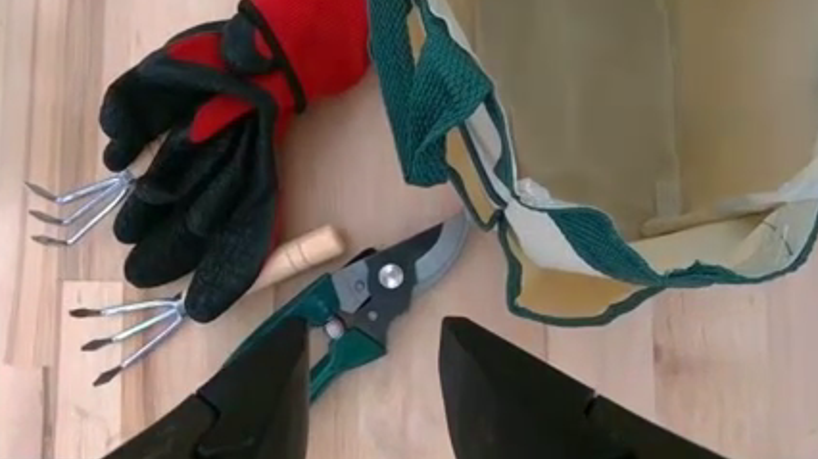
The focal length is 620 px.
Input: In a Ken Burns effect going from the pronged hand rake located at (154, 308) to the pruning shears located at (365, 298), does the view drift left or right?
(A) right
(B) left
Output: (A)
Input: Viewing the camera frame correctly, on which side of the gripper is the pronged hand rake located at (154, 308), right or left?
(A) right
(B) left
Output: (B)
